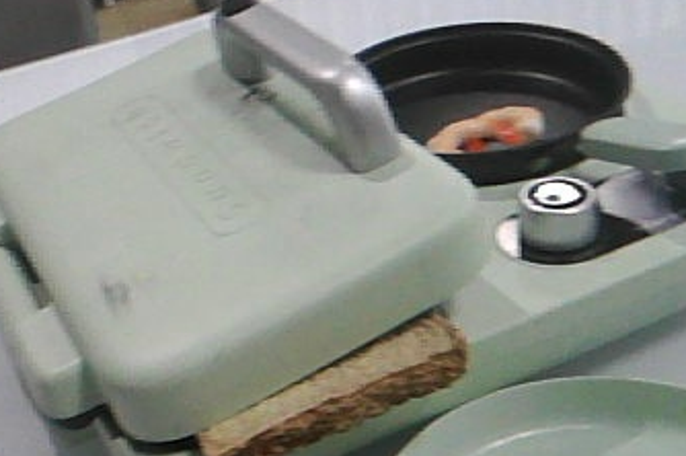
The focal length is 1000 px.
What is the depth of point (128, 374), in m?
0.358
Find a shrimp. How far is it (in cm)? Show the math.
Location: (510, 124)
Edge pixels: (431, 137), (543, 121)
Size in pixels = sqrt((543 - 431)^2 + (137 - 121)^2) = 113 px
Real size ≈ 6.0 cm
Depth = focal length * real size / size in pixels = 1000 * 6.0 / 113 = 53.1 cm
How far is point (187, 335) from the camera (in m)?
0.361
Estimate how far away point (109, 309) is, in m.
0.384
